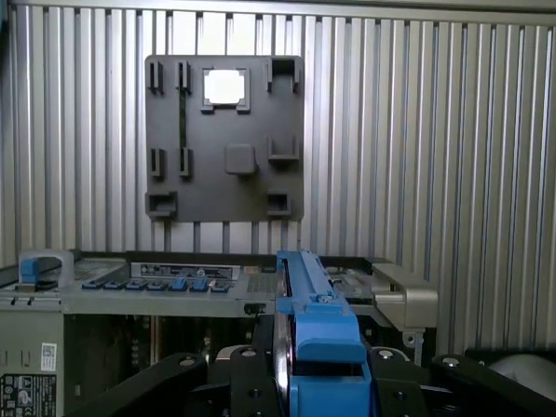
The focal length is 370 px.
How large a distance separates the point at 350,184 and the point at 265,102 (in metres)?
0.156

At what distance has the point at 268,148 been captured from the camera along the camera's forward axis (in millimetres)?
471

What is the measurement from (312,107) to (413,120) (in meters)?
0.140

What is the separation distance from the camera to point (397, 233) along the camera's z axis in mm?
503

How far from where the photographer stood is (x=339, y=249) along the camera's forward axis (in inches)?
19.65

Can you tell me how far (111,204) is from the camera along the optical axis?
483mm

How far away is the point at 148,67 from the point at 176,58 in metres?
0.039

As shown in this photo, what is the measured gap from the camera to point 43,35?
47.8cm

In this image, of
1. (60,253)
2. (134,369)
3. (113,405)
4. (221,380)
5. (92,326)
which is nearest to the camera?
(113,405)

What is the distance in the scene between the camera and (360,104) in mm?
501

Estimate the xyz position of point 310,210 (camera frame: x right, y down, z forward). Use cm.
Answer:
(4.4, 0.3, 49.7)

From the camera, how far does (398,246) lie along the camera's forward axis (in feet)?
1.651

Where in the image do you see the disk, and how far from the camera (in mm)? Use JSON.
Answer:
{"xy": [313, 335], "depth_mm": 108}

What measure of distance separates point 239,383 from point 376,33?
0.519 m

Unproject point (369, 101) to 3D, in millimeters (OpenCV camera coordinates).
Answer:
(123, -144, 501)

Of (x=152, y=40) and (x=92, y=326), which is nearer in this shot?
(x=92, y=326)

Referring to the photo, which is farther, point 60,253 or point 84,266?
point 84,266

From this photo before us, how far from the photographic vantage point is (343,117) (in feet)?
1.638
